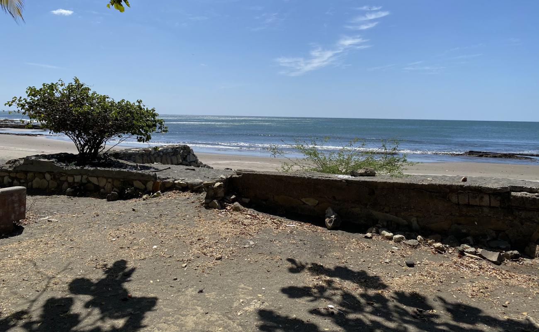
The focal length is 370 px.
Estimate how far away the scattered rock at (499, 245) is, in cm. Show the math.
Edges: (488, 242), (510, 247)
Real span ≈ 27.8 cm
Apparent span = √((510 - 488)² + (247 - 242)²) = 23 px
Depth = focal length × real span / apparent span = 370 × 27.8 / 23 = 447.2 cm
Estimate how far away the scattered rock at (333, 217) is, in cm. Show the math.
Edges: (329, 207), (329, 229)
Real span ≈ 31.5 cm
Apparent span = 229 - 207 = 22 px
Depth = focal length × real span / apparent span = 370 × 31.5 / 22 = 529.8 cm
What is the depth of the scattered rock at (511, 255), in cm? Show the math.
Edges: (502, 255), (520, 255)
Real span ≈ 20.5 cm
Apparent span = 520 - 502 = 18 px
Depth = focal length × real span / apparent span = 370 × 20.5 / 18 = 421.4 cm
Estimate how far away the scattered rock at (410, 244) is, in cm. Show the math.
Edges: (402, 242), (419, 243)
Real span ≈ 21.2 cm
Apparent span = √((419 - 402)² + (243 - 242)²) = 17 px
Depth = focal length × real span / apparent span = 370 × 21.2 / 17 = 461.4 cm
